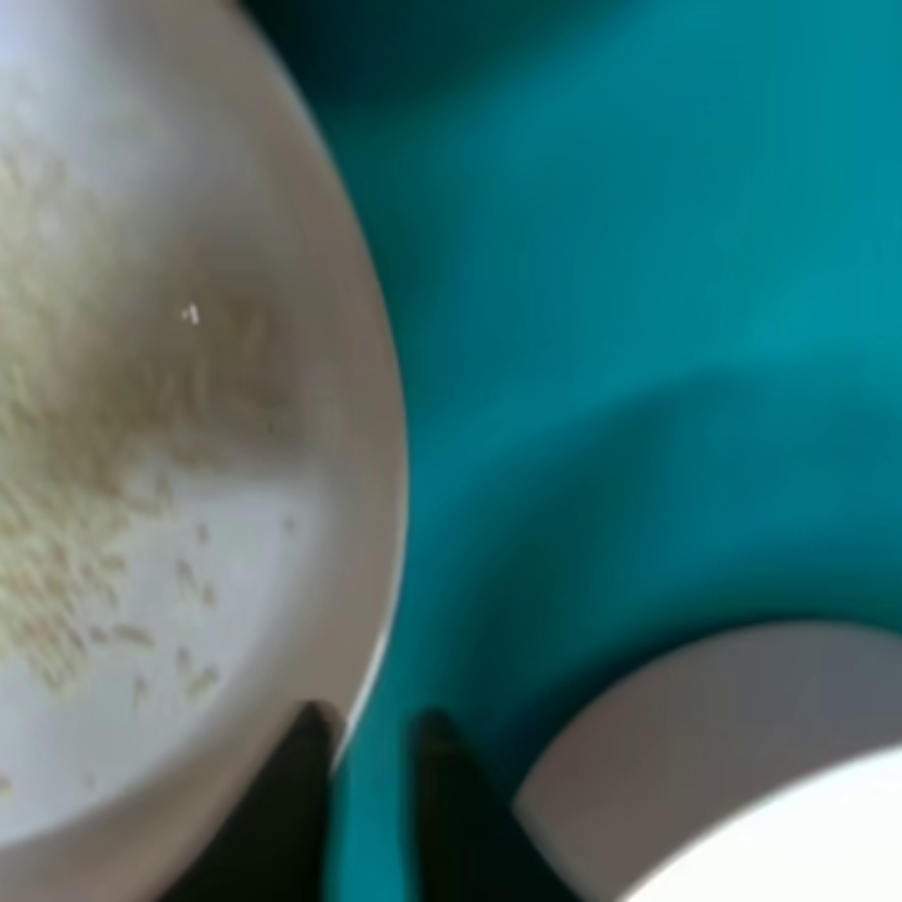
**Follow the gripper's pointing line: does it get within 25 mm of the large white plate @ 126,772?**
No

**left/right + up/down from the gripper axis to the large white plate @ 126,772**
Left: 4.0 cm, then down: 3.2 cm

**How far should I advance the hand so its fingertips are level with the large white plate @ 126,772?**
2.4 cm

